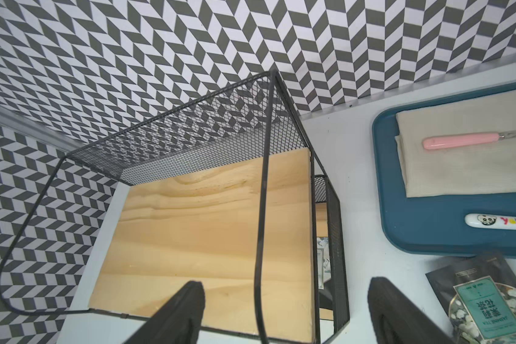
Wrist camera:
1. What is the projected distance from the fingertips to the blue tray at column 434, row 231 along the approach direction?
6.1 inches
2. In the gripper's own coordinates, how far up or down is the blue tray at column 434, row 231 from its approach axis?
4.4 inches down
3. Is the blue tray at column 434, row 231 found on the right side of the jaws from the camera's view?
yes
